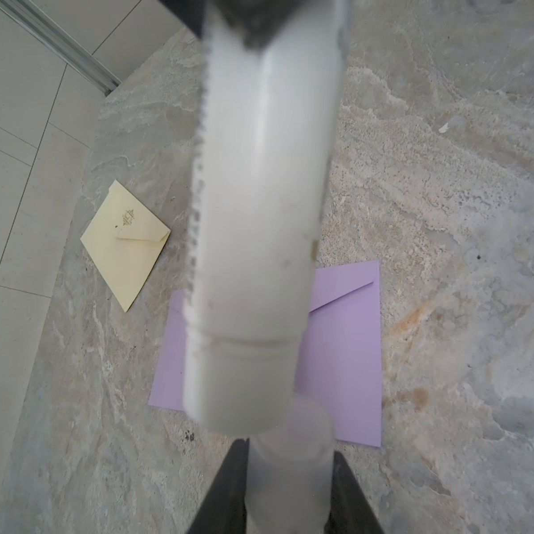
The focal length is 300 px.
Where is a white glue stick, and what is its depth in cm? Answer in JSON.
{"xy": [271, 95], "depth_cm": 4.2}
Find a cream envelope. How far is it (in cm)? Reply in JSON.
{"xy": [126, 236], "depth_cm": 41.2}
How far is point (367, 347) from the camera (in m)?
0.195
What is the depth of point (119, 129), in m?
0.549
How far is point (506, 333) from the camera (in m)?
0.158
